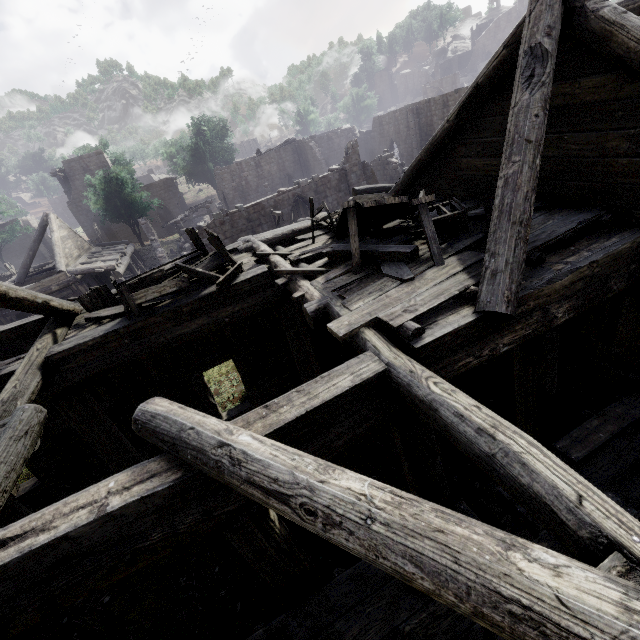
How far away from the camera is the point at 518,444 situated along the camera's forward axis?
230cm

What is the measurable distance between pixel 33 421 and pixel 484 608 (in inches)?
216

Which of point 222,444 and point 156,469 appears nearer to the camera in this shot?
point 222,444

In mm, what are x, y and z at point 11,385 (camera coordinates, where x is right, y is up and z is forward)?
(-4899, -1040, 5082)

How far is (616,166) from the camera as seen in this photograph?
4652mm

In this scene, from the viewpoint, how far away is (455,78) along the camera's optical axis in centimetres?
5456

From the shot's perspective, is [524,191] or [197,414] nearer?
[197,414]

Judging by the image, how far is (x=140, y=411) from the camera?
3387 millimetres

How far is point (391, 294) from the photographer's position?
177 inches

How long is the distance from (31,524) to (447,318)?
15.3ft

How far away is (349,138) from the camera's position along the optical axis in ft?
136

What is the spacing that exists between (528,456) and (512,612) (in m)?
1.04

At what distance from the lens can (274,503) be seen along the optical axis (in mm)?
2266

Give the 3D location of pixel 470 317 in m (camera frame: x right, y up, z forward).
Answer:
(1.81, 0.03, 3.85)

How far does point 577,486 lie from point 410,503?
109 centimetres

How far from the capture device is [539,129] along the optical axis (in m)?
3.93

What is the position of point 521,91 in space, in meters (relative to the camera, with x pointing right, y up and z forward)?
(2.59, 2.94, 4.11)

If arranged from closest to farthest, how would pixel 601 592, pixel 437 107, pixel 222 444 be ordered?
pixel 601 592 < pixel 222 444 < pixel 437 107

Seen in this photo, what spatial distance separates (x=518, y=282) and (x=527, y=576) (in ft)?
9.99

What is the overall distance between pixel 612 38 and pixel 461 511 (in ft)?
22.2

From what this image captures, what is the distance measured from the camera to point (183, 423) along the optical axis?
300 cm

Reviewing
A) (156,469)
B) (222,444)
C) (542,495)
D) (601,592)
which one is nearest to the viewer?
(601,592)

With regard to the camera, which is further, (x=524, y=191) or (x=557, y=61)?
(x=557, y=61)
